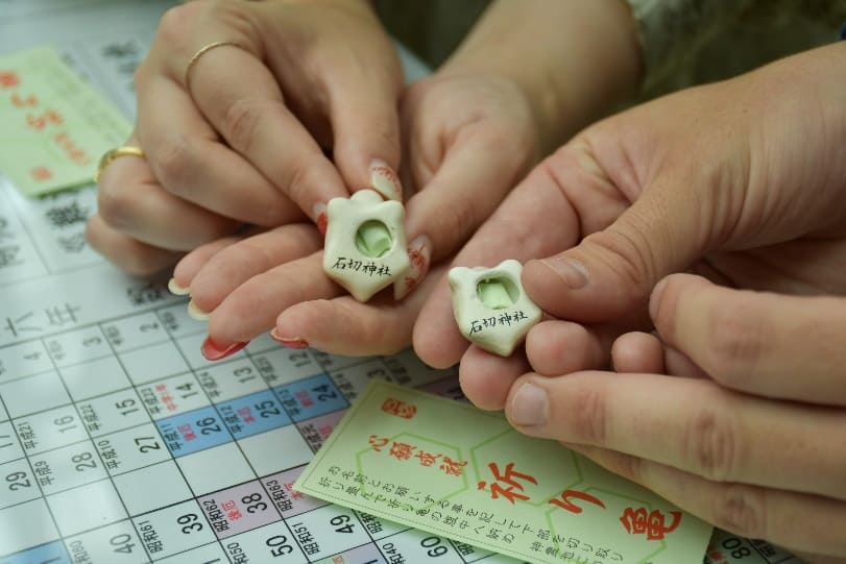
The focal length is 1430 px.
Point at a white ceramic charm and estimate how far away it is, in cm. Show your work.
Pixel: (365, 243)
Edges: (365, 190), (365, 300)
Apparent size = 300 − 190 = 110 px
True size ≈ 3.0 cm
Depth = focal length × true size / apparent size = 1430 × 3.0 / 110 = 39.0 cm
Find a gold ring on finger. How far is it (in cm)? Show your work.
Pixel: (200, 54)
Edges: (185, 75), (233, 41)
Apparent size = √((233 − 185)² + (75 − 41)²) = 59 px
True size ≈ 1.8 cm
Depth = focal length × true size / apparent size = 1430 × 1.8 / 59 = 43.6 cm
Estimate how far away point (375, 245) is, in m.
0.388
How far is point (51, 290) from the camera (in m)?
0.438
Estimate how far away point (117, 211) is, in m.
0.429
